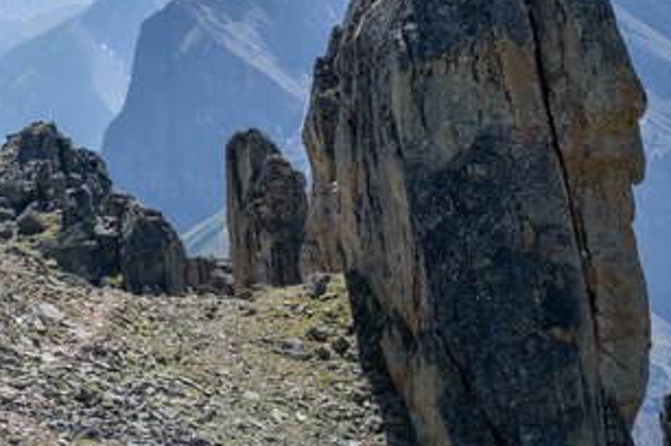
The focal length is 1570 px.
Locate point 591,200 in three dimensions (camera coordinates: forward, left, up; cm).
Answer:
(7357, -1172, 103)

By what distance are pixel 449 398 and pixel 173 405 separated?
481 inches

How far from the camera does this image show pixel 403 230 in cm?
7387

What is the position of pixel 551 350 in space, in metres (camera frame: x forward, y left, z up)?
(69.05, -9.37, -5.57)

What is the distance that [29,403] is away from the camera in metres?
58.4

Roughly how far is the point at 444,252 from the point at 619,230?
28.2 ft

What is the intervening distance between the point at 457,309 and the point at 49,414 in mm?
20337

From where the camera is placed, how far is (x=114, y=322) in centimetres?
7565

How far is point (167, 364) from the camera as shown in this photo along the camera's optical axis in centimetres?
7161

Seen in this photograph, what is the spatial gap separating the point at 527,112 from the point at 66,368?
24.0m

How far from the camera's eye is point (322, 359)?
253 ft

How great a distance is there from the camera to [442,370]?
2733 inches

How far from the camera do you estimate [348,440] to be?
6960cm

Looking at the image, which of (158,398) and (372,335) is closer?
(158,398)

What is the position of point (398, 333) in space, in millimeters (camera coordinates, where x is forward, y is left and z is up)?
(74290, -2974, -5196)

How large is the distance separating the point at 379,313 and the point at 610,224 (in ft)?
40.6

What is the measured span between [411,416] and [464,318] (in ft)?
17.8

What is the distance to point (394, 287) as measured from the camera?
7562 centimetres

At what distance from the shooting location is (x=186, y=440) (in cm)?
6064
